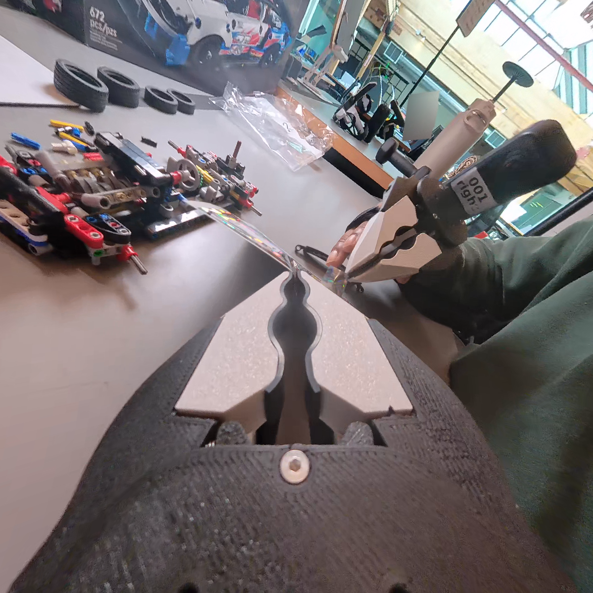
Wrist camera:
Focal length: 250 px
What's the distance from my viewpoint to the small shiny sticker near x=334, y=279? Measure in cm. I'd say 18.3 centimetres.
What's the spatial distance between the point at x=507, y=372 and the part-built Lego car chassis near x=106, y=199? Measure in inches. Looks like 15.2 inches.
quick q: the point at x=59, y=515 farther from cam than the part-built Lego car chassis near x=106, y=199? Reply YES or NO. NO
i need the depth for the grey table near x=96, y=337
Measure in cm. The camera is 14.3 centimetres from the grey table near x=96, y=337.
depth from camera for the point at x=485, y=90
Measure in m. The point at x=485, y=90 sits about 4.269 metres away.
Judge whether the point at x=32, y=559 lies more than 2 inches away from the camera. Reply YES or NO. YES
